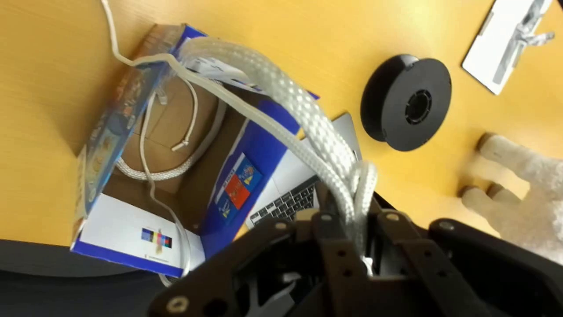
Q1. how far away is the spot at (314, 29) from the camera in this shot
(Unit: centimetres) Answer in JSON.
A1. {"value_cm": 57.9}

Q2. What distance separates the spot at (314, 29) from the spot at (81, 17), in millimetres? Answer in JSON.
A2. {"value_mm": 359}

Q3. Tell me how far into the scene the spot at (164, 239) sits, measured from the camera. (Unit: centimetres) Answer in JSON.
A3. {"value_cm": 38.6}

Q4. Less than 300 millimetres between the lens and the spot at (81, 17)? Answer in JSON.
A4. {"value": false}

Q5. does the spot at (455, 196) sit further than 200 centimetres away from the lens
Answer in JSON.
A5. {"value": false}

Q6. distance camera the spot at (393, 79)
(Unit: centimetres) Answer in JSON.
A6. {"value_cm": 63.1}

